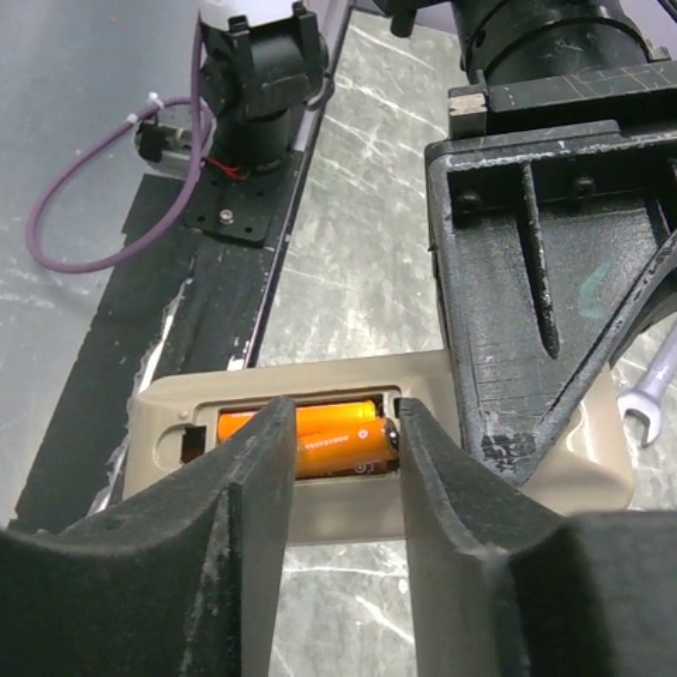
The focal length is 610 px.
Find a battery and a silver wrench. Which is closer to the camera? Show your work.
Battery: at (346, 450), depth ~ 15.1 cm
Silver wrench: at (641, 398), depth ~ 50.9 cm
Compare the depths: 15.1 < 50.9
Answer: battery
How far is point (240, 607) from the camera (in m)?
0.091
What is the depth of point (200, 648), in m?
0.072
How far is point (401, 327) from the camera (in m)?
0.507
